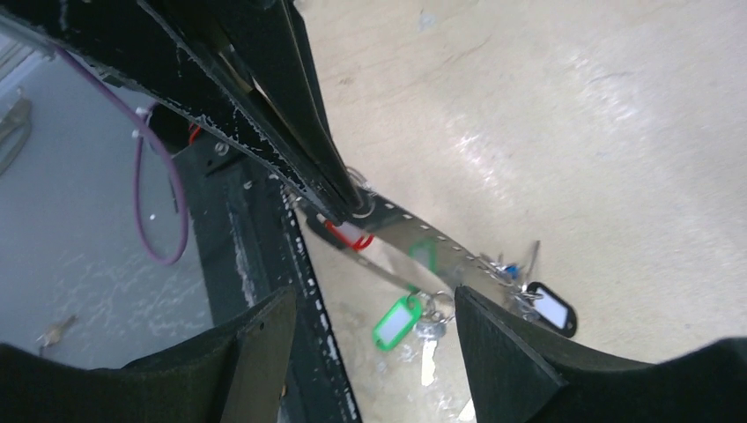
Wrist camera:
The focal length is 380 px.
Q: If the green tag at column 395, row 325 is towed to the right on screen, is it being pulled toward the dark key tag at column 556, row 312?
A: Yes
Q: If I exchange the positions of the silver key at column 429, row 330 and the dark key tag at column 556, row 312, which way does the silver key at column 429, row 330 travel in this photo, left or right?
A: Right
